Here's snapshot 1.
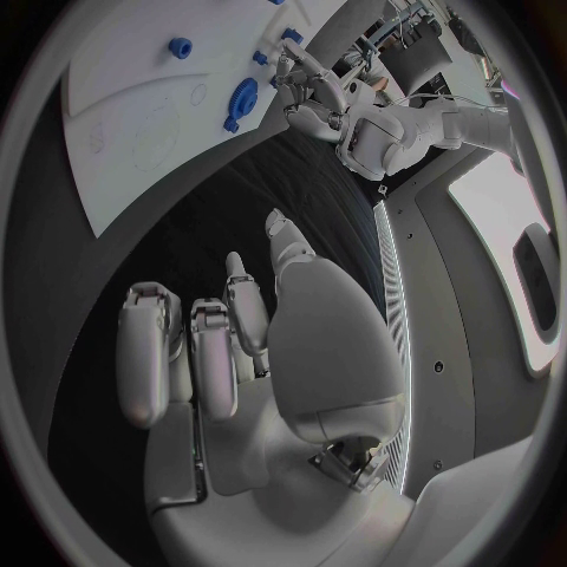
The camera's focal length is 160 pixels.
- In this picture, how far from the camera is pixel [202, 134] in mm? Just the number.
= 178
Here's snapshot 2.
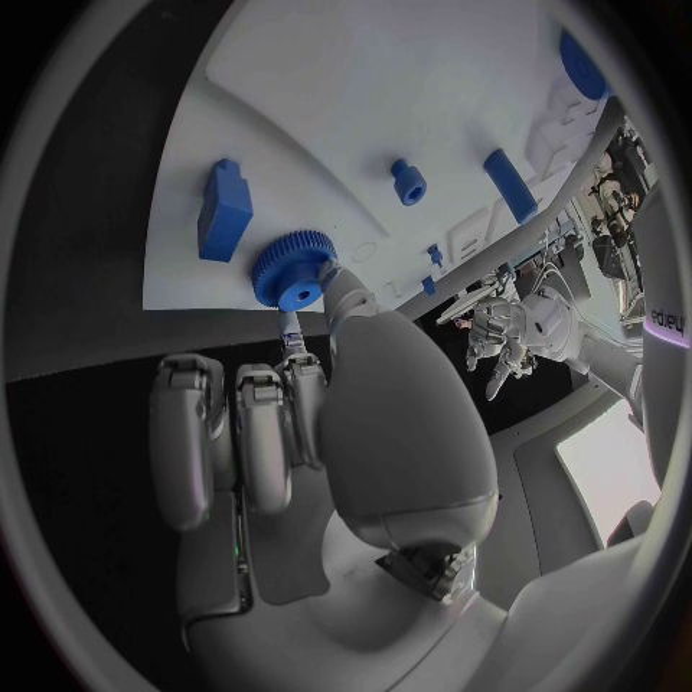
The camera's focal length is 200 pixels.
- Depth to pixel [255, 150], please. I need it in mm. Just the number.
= 61
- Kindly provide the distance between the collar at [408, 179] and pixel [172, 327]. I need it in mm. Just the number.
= 202
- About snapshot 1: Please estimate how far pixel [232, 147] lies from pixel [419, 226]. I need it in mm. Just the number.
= 2322
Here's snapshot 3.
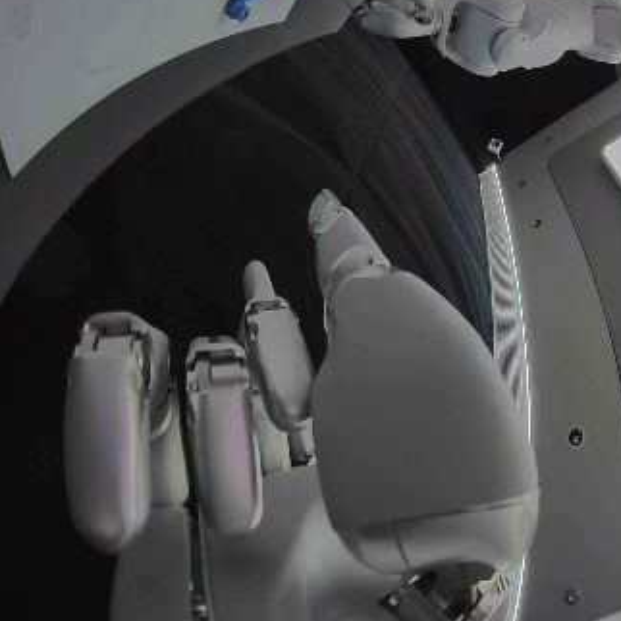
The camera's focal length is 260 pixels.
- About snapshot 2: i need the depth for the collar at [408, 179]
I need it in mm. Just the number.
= 77
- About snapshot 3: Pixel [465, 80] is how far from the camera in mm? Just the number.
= 2010
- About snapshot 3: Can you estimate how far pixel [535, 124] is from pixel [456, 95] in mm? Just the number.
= 959
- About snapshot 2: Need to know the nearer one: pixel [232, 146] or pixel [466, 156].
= pixel [232, 146]
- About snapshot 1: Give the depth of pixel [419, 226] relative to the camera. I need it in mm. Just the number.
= 1542
